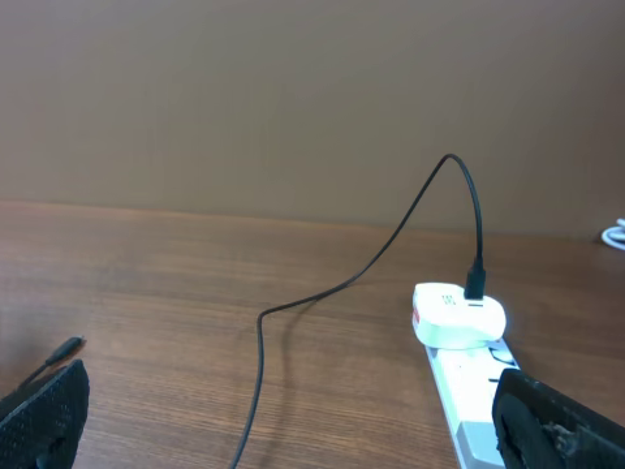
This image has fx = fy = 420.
Q: The white adapter at column 458, row 323 - right of the hand or not?
(A) Yes (B) No
A: (A)
Q: Given the gripper's current pointing direction, how far ahead of the fingertips is the white adapter at column 458, row 323?
(A) 0.06 m (B) 0.20 m (C) 0.38 m (D) 0.11 m
A: (B)
